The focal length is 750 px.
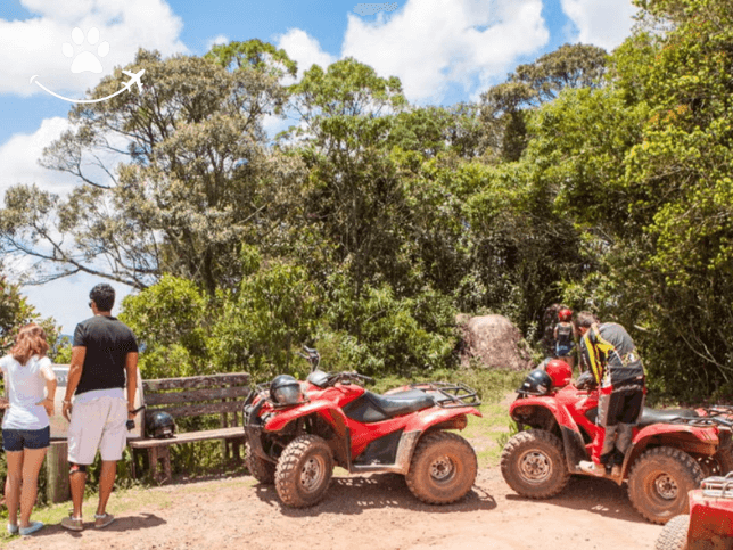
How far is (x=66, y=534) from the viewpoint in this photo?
5.79 m

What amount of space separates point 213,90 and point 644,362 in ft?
42.5

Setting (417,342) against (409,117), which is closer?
(417,342)

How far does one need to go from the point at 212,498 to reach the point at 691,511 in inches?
173

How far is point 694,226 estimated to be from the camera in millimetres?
10664

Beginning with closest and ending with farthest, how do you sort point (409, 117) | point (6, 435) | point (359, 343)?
point (6, 435) → point (359, 343) → point (409, 117)

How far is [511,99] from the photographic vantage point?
3862 cm

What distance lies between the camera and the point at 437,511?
6539 mm

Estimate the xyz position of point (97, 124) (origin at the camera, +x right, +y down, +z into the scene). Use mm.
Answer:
(-7419, -4141, 20656)

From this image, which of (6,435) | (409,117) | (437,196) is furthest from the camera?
(409,117)

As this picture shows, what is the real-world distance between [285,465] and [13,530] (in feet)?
7.02

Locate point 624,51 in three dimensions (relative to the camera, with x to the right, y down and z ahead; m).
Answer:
(5.23, -4.53, 15.20)

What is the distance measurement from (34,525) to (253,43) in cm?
2222

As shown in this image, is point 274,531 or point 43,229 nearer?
point 274,531

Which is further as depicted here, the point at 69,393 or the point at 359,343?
the point at 359,343

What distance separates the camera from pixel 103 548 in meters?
5.52

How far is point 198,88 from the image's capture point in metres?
20.1

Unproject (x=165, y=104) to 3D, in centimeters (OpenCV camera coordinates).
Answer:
(-545, -463, 2033)

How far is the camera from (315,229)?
63.6ft

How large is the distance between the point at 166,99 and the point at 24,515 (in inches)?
634

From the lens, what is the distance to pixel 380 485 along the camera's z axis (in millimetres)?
7273

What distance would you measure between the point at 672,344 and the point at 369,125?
9390 millimetres

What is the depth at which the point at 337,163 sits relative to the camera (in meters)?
20.0
